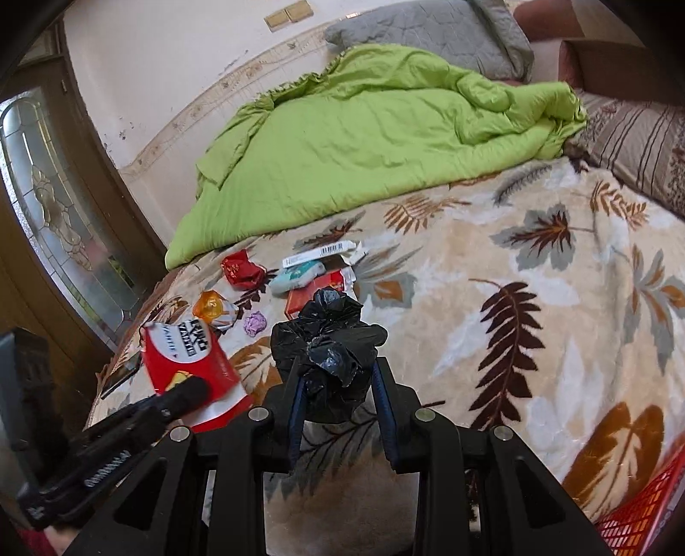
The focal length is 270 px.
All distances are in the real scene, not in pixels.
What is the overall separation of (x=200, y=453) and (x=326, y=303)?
0.355 feet

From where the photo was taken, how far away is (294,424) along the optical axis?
7.6 cm

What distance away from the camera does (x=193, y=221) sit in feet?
2.27

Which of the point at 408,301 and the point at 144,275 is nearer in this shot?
the point at 408,301

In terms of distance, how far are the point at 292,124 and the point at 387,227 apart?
17.78 inches

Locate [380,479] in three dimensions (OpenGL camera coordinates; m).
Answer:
(0.026, -0.134, -0.137)

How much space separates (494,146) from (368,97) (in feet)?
1.19

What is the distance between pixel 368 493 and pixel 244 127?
2.791 ft

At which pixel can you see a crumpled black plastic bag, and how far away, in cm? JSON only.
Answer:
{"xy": [330, 338], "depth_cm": 13.1}

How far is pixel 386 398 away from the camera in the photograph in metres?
0.09

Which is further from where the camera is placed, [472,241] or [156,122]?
[156,122]

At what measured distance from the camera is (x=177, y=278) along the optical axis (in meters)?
0.68

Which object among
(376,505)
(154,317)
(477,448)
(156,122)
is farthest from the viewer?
(156,122)

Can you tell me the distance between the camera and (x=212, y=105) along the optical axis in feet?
2.61

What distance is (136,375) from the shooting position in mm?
363

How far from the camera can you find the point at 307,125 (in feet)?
2.04

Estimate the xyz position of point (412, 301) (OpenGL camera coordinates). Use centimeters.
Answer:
(7.1, -2.4, -26.2)

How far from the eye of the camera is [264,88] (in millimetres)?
765
